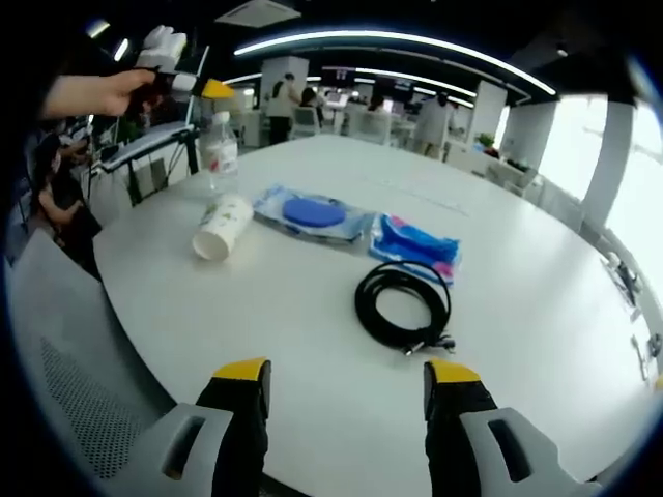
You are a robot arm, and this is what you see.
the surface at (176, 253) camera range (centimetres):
25.7
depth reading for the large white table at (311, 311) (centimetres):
22.0
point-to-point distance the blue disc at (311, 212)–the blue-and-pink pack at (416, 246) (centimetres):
17.3
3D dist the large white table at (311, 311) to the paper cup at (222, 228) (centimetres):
14.5
